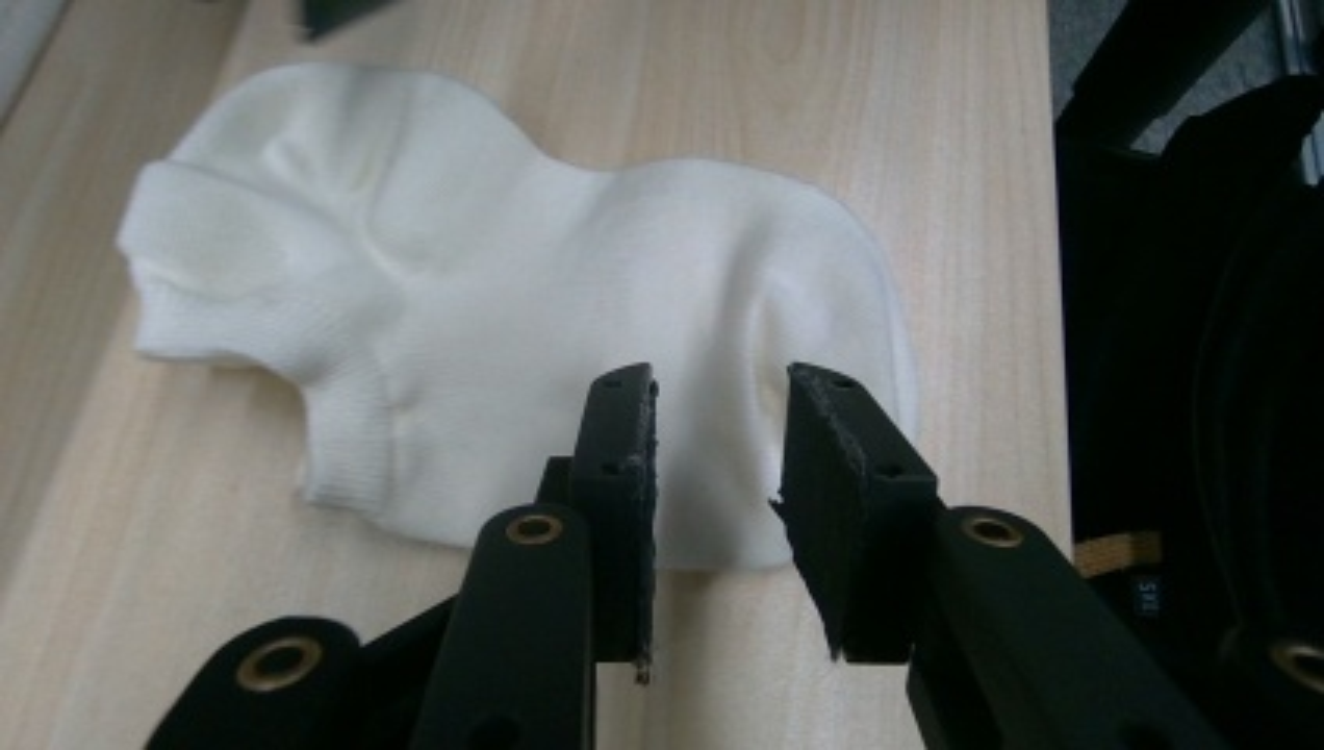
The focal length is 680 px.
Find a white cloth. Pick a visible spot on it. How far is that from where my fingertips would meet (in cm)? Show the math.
Where the fingertips would meet: pixel (719, 420), depth ≈ 11.4 cm
White cloth: pixel (370, 251), depth ≈ 14.1 cm
Forward = object depth - fingertip depth = 14.1 - 11.4 = 2.7 cm
Right of the fingertips ≈ -7.1 cm
Down from the fingertips ≈ -3.3 cm
Total distance = sqrt(forward^2 + right^2 + down^2) = sqrt(2.7^2 + (-7.1)^2 + (-3.3)^2) = 8.3 cm
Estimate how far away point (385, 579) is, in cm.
12.9
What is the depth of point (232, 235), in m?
0.12
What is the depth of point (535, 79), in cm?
16.2
